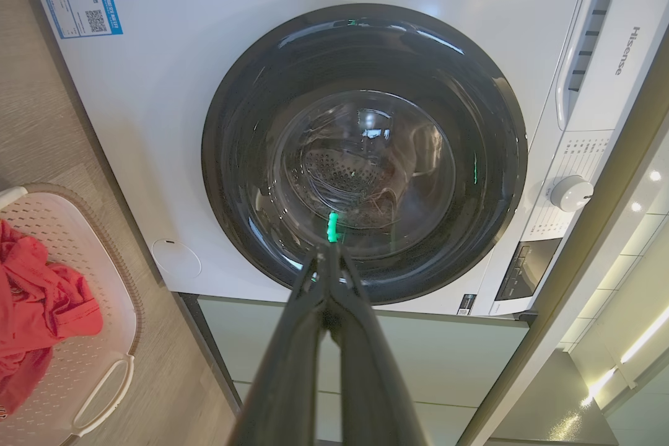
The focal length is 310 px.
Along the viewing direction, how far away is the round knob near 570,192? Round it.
About 0.42m.
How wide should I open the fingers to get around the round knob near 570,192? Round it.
About 0.05m.
